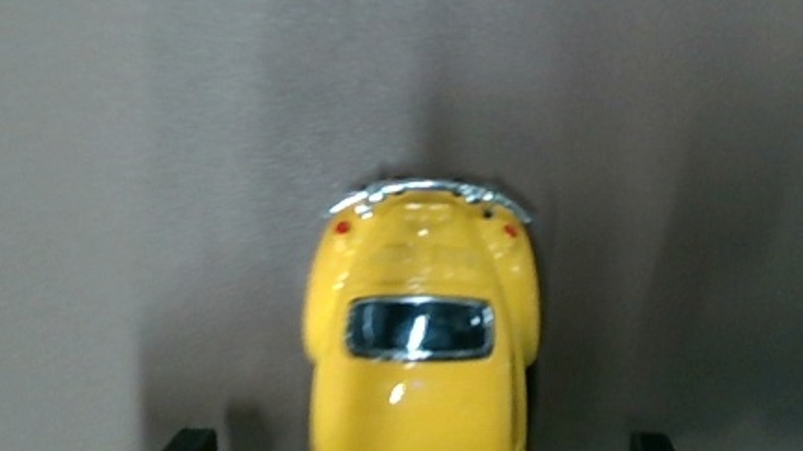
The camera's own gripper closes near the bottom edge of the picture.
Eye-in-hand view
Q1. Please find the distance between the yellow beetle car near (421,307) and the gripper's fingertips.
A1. approximately 6.1 centimetres

